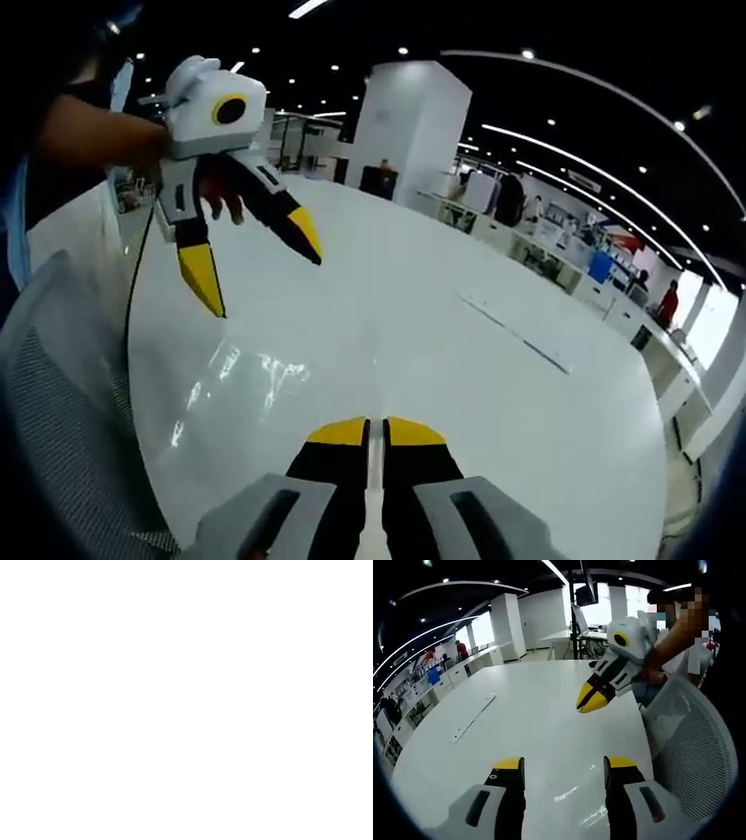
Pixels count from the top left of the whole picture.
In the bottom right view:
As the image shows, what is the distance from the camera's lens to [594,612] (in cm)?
365.2

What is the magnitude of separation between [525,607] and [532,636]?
141.6 cm

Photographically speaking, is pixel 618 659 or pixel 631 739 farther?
pixel 631 739

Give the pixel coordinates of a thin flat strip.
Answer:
(473, 719)

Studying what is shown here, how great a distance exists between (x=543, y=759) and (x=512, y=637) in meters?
4.497

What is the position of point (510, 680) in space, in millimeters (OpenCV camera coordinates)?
(-296, -110, 645)

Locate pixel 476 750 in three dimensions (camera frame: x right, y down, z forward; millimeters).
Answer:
(-258, 149, 279)

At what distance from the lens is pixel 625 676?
0.191 meters

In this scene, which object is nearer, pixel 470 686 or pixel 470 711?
pixel 470 711

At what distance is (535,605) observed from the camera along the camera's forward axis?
3833 millimetres

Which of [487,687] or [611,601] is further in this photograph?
[611,601]

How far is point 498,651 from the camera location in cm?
290.4

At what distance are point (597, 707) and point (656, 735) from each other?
212 mm

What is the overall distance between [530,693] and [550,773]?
1.156 ft

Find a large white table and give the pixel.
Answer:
(518, 718)

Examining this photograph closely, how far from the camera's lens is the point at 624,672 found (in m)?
0.190

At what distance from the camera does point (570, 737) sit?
30.5cm

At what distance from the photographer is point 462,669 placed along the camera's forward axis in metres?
1.910

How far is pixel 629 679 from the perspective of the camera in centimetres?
18.1
